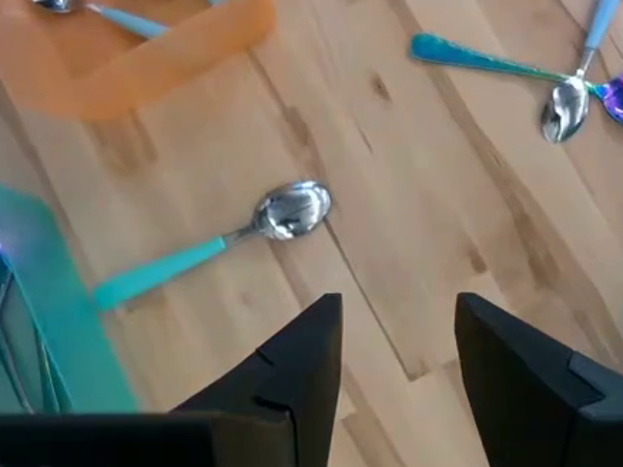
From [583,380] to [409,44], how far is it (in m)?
0.322

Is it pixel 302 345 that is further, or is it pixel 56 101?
pixel 56 101

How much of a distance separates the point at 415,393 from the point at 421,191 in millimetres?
145

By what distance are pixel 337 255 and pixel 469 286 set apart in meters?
0.098

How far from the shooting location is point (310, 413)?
0.067 metres

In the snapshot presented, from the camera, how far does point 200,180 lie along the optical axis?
1.200 feet

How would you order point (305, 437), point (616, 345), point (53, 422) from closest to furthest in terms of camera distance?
point (53, 422), point (305, 437), point (616, 345)

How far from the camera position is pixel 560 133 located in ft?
1.024

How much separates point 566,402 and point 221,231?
1.045 feet

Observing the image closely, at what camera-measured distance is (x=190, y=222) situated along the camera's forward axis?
36.5cm

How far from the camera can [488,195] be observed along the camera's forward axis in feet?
1.054

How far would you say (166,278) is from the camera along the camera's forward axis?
0.358m

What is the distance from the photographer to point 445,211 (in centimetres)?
32.7

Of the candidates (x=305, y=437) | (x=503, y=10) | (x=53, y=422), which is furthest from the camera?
(x=503, y=10)

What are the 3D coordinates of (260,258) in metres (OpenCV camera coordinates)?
(-0.037, 0.019, 0.352)

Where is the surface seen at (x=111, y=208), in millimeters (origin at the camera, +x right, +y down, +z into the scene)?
(-152, -19, 379)

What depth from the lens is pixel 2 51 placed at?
359 mm

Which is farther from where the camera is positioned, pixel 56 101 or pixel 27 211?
pixel 27 211

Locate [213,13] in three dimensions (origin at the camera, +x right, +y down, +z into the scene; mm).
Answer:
(-63, -145, 316)

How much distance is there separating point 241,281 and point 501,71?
0.244m

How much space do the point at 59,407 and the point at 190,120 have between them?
0.240 metres

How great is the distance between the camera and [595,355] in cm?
30.0

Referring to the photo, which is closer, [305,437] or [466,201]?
[305,437]
